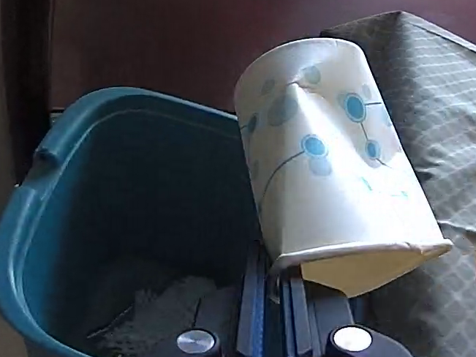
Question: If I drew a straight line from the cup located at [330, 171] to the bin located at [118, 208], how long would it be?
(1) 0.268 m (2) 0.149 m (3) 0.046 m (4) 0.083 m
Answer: 1

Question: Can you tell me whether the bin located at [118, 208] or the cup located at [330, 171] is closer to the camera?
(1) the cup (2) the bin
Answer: 1

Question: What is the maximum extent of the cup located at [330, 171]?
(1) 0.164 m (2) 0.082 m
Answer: 2

